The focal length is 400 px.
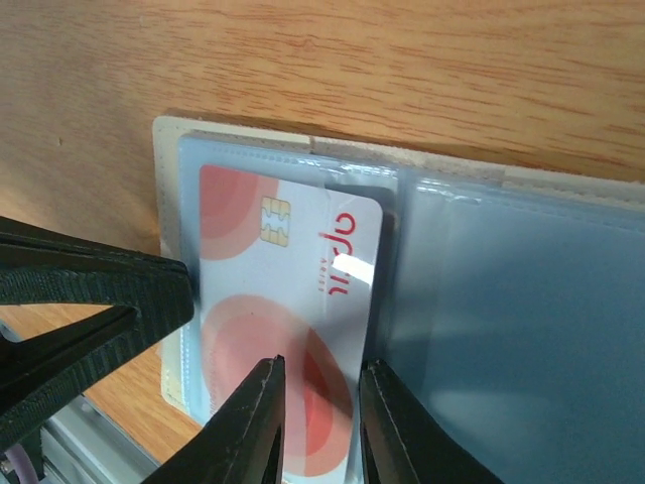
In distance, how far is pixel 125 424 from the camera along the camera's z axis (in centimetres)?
18.3

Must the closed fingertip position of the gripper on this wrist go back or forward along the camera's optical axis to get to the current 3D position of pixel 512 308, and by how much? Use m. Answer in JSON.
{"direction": "back", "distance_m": 0.018}

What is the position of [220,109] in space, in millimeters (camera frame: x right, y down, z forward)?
(-27, -36, 109)

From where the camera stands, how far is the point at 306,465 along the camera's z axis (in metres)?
0.107

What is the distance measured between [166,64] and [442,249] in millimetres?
96

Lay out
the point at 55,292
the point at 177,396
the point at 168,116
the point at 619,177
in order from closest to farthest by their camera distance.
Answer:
the point at 619,177
the point at 55,292
the point at 168,116
the point at 177,396

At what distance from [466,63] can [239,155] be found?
5.6cm

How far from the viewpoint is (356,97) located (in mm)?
88

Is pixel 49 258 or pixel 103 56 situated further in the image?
pixel 103 56

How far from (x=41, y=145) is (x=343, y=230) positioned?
15.1 cm

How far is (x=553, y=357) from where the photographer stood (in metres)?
0.075

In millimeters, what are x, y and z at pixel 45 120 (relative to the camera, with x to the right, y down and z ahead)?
(-112, -48, 160)

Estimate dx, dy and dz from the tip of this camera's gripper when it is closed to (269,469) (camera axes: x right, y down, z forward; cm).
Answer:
(-1.1, 1.6, -1.1)

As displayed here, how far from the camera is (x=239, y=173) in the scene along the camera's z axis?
3.92 inches

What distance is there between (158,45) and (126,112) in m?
0.027

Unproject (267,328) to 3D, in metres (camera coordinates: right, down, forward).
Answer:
(-0.014, 0.023, 0.105)

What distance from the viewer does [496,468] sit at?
0.086m

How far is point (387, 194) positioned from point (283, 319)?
4.2 cm

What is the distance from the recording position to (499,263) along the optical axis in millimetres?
76

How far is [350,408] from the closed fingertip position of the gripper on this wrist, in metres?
0.010

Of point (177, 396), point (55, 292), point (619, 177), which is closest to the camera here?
point (619, 177)

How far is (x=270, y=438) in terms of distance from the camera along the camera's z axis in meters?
0.085

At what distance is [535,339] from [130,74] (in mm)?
135

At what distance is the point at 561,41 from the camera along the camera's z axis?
6.6 cm

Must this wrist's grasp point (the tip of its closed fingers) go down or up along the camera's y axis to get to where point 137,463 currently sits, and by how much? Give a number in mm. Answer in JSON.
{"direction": "down", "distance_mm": 83}

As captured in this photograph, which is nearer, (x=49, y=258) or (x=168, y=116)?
(x=49, y=258)
